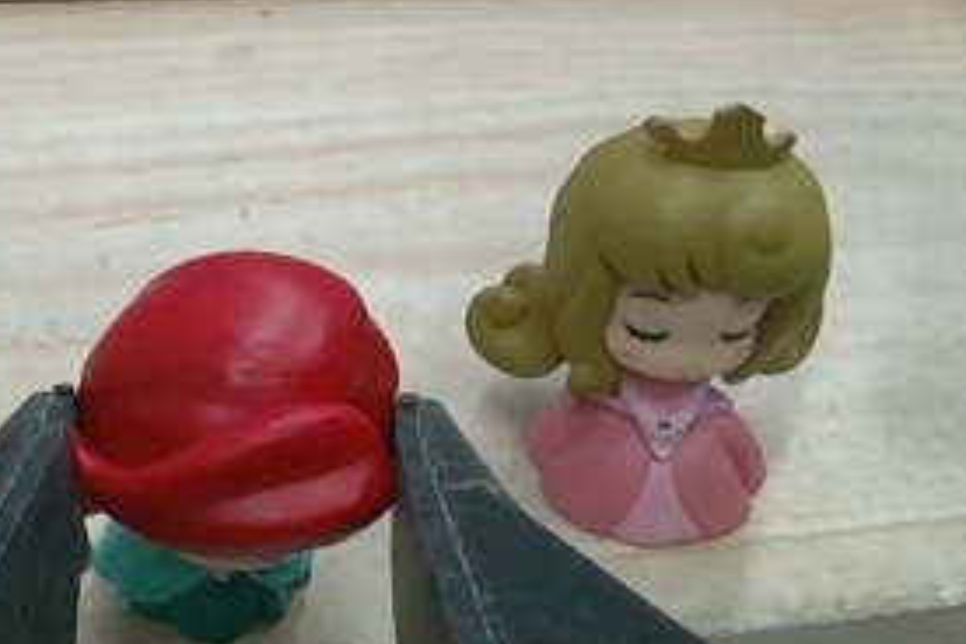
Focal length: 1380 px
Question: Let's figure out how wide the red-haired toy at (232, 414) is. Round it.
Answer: 3 centimetres

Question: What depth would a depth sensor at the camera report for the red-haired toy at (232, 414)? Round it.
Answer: 13 centimetres

